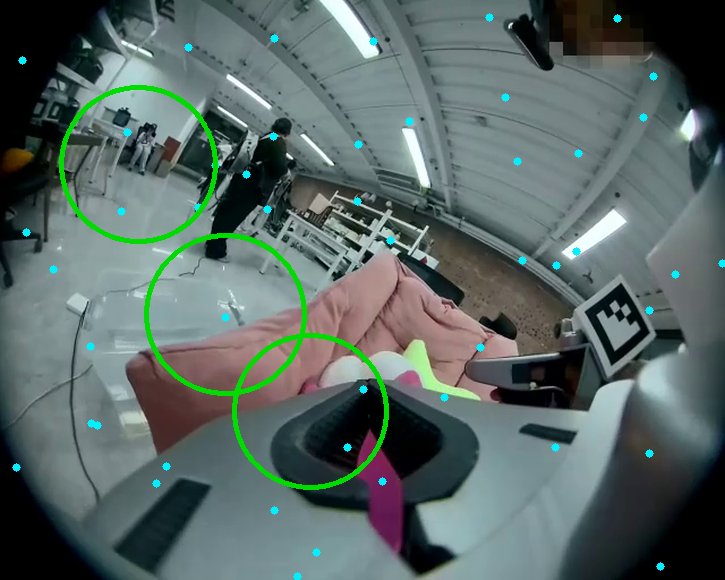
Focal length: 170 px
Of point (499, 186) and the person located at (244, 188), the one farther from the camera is point (499, 186).
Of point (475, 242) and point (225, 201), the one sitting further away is point (475, 242).
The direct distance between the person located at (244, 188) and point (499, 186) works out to 128 in.
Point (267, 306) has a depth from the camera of 54 in.
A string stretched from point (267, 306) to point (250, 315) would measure 10 in.
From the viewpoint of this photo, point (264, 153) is 43 in away.
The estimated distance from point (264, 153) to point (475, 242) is 149 in.
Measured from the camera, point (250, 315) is 45 in away.
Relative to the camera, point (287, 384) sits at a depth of 10 in.
